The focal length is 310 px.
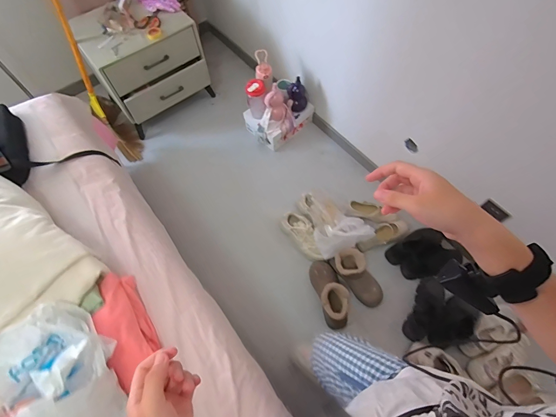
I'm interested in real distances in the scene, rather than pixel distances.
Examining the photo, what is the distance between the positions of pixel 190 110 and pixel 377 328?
1.459 meters

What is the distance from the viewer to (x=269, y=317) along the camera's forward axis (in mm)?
1507

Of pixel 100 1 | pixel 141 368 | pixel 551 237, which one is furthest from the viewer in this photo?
pixel 100 1

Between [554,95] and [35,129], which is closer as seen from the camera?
[554,95]

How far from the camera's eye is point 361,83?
130.6 centimetres

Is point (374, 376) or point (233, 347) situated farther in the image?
point (233, 347)

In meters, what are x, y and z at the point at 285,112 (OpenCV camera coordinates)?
(0.035, -0.461, 1.505)

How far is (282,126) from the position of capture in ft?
5.017

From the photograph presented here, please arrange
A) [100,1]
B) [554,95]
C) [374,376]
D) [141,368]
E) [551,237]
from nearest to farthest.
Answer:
[141,368]
[374,376]
[554,95]
[551,237]
[100,1]

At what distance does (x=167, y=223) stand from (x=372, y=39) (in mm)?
1241

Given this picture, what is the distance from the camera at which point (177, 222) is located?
1.642 meters

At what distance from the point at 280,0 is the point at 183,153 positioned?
880 mm

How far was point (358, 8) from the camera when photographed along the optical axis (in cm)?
112.3

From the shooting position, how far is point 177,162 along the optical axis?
1696 mm

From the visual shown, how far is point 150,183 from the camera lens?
63.11 inches

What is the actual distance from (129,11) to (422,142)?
140.2 cm

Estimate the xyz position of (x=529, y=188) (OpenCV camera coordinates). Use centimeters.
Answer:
(78.7, -6.3, 97.7)

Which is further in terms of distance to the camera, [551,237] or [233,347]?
[551,237]

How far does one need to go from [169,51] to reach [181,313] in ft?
3.926

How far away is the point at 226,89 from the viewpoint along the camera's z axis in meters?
1.823

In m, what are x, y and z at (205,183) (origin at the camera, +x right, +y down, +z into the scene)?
(-0.403, -0.140, 1.746)

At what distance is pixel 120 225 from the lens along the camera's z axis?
865mm

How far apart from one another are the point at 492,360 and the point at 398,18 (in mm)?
1228
